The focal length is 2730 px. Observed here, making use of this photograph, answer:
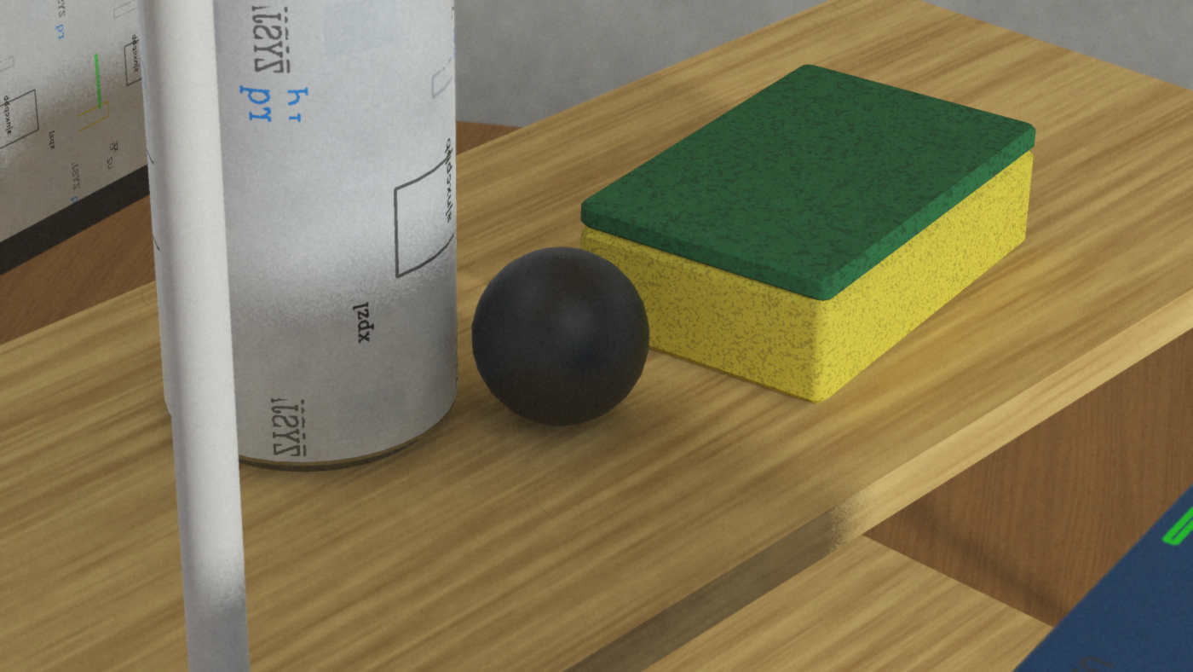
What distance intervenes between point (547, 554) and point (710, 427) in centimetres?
6.4

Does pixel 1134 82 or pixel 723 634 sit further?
pixel 723 634

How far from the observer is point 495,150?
743mm

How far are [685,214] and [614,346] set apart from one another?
54 mm

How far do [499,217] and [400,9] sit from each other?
162 millimetres

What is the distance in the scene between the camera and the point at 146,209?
1187 mm

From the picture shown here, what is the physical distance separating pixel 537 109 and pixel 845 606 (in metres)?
2.035

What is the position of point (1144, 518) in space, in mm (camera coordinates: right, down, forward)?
(197, 65, 979)

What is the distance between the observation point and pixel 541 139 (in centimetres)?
75.0

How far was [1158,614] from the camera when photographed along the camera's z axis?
1.276 ft

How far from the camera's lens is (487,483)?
592 millimetres

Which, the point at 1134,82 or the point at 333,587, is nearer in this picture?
the point at 333,587

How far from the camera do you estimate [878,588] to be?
0.915m

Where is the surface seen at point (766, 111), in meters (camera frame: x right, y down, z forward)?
(0.043, -0.057, 0.687)

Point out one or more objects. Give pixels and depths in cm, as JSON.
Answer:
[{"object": "ball", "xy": [560, 336], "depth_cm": 58.9}]

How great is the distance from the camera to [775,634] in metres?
0.891

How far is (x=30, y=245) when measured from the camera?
2.741 feet

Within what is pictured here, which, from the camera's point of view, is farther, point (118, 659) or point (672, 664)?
point (672, 664)
